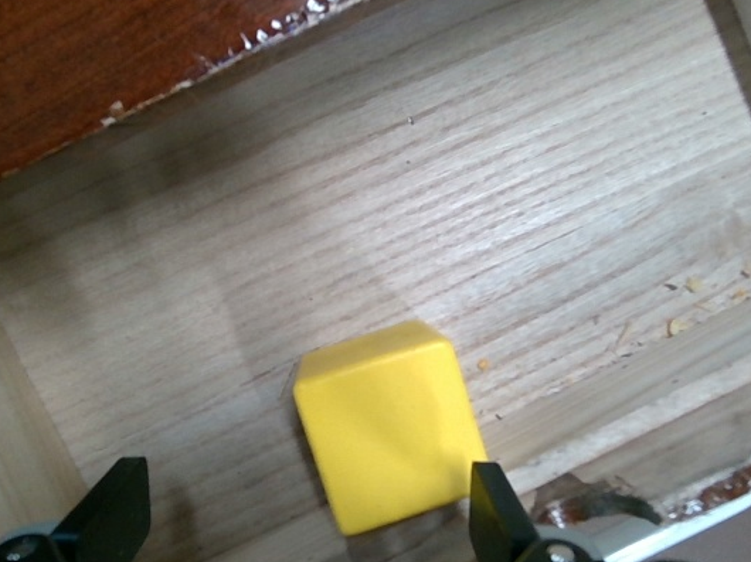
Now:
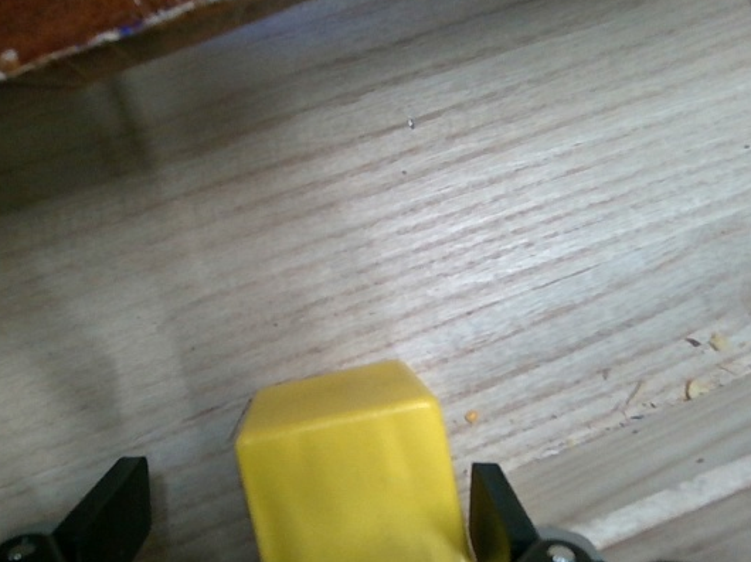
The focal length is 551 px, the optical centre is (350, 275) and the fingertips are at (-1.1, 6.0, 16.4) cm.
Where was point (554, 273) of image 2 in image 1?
[544, 237]
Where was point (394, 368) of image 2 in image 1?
[414, 325]
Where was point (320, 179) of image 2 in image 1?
[338, 173]
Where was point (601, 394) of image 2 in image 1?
[593, 337]
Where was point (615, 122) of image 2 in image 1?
[586, 103]
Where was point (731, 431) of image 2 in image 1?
[703, 356]
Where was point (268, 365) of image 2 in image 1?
[307, 334]
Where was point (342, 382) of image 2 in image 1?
[371, 340]
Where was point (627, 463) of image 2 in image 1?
[616, 390]
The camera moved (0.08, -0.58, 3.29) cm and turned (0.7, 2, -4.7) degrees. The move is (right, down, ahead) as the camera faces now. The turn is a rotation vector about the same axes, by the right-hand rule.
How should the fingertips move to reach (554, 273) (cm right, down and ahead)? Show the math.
In image 1: (544, 237)
Lens distortion: small
Corrected for the turn = (544, 237) rotated by (-0.7, -2, 4.7) degrees = (525, 259)
Shift in x = 525 - 554 = -29 px
Pixels from centre = 525 - 350 = 175 px
Depth = (focal length * move right - pixels from centre * move ahead) / shift = (551 * 0.08 - 175 * 3.29) / (-29) = (44.08 - 575.75) / (-29) = -531.67 / (-29) = 18.3 cm
Right of the camera = (x - centre x) * depth / focal length = (554 - 350) * 18.3 / 551 = 6.8 cm
Down from the camera = (y - centre y) * depth / focal length = (273 - 275) * 18.3 / 551 = -0.1 cm
Offset = (right, down, depth) - fingertips = (6.8, -0.1, 18.3) - (-1.1, 6.0, 16.4) = (7.9, -6.1, 1.9) cm
Between the fingers? no
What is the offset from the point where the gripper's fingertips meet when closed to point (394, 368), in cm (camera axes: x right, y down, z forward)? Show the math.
In image 1: (414, 325)
Lens distortion: small
Corrected for the turn = (414, 325) rotated by (-0.7, -2, 4.7) degrees = (390, 336)
Shift in y = 336 - 368 = -32 px
Pixels from centre = 336 - 275 = 61 px
Depth = (focal length * move down - pixels from centre * move ahead) / shift = (551 * (-0.58) - 61 * 3.29) / (-32) = (-319.58 - 200.69) / (-32) = -520.27 / (-32) = 16.3 cm
Right of the camera = (x - centre x) * depth / focal length = (394 - 350) * 16.3 / 551 = 1.3 cm
Down from the camera = (y - centre y) * depth / focal length = (368 - 275) * 16.3 / 551 = 2.8 cm
Offset = (right, down, depth) - fingertips = (1.3, 2.8, 16.3) - (-1.1, 6.0, 16.4) = (2.4, -3.2, -0.1) cm
Between the fingers? no
